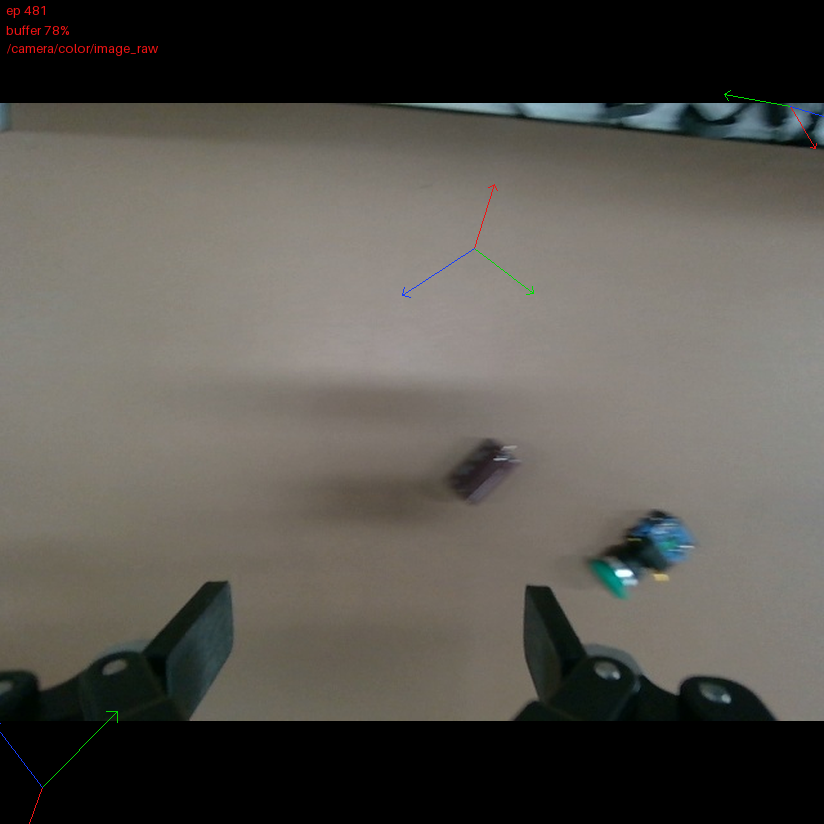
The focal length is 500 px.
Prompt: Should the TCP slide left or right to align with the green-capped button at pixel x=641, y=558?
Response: Right.

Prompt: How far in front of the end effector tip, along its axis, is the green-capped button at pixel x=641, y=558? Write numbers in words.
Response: Nine inches.

